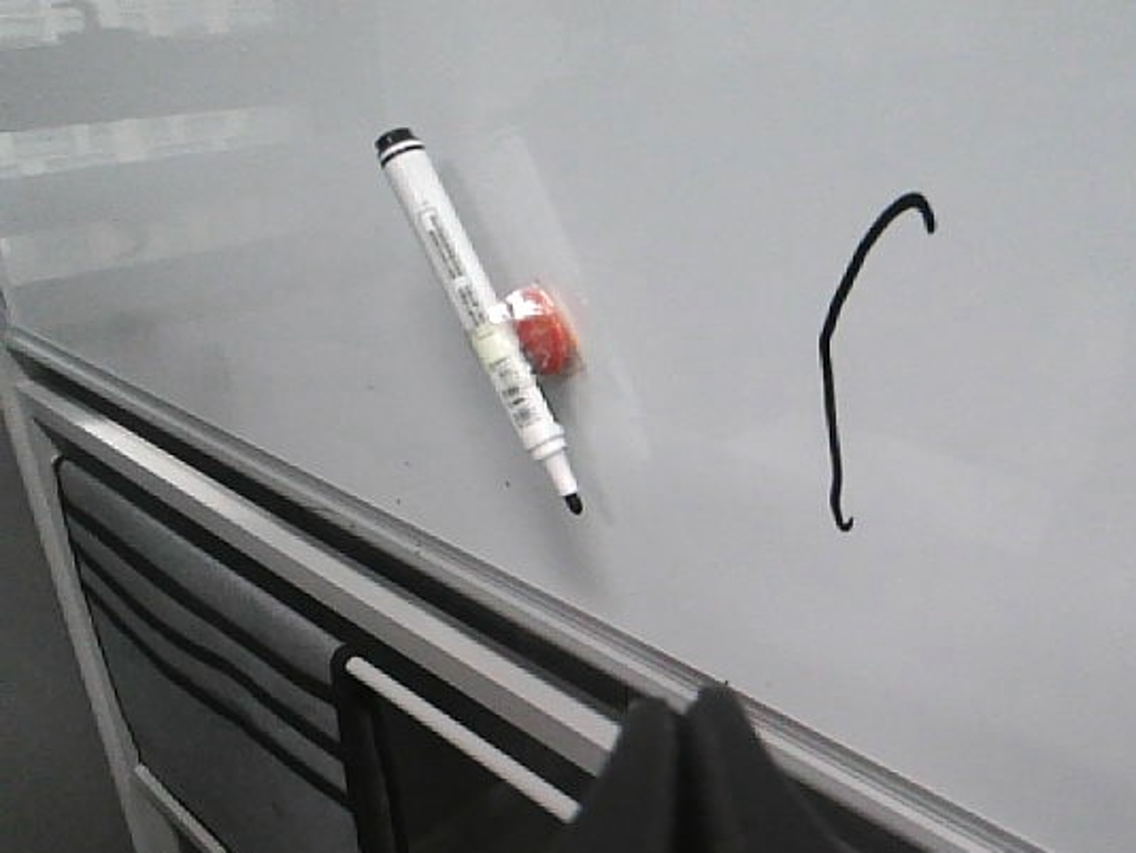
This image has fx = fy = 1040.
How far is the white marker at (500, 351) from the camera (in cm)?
33.5
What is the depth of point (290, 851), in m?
0.732
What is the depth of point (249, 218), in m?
0.476
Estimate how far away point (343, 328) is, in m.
0.452
